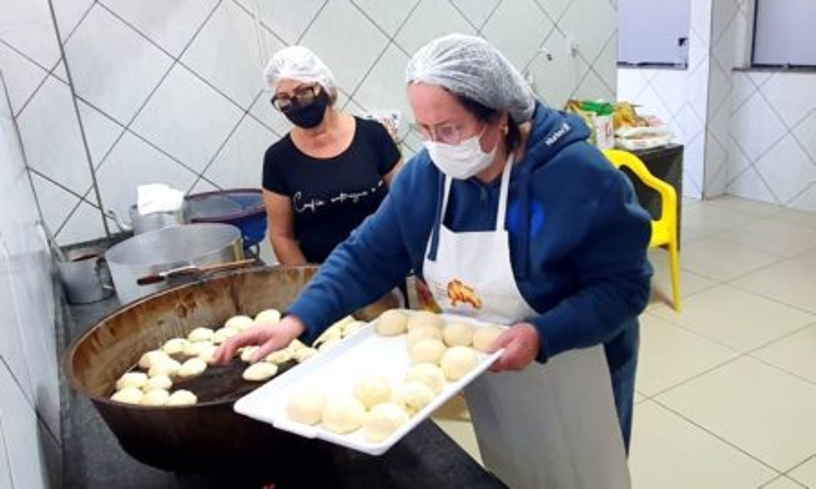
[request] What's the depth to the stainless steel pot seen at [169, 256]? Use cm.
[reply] Its depth is about 284.8 cm.
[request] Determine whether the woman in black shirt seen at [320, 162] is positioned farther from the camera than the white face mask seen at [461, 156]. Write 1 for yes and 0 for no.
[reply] 1
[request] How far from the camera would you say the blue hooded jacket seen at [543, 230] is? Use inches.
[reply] About 78.7 in from the camera.
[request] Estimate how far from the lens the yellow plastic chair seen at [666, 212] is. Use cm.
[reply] 439.9 cm from the camera.
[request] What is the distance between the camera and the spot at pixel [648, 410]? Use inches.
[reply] 138.7 in, roughly.
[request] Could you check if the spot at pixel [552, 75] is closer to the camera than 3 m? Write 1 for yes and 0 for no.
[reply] 0
